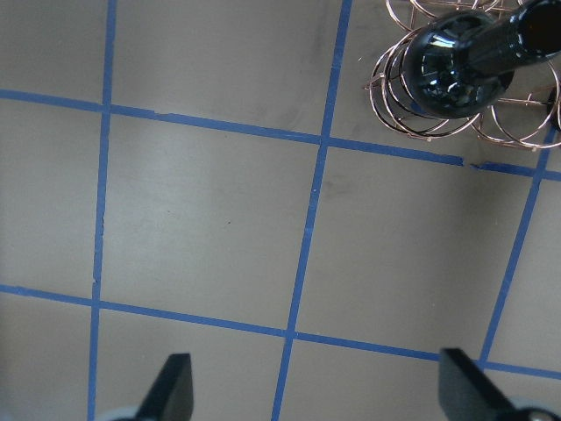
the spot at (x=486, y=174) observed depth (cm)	44.3
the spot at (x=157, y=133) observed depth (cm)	45.1
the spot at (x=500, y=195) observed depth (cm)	44.8
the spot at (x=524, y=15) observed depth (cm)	17.9
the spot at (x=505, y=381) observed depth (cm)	49.9
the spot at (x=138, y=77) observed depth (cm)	43.8
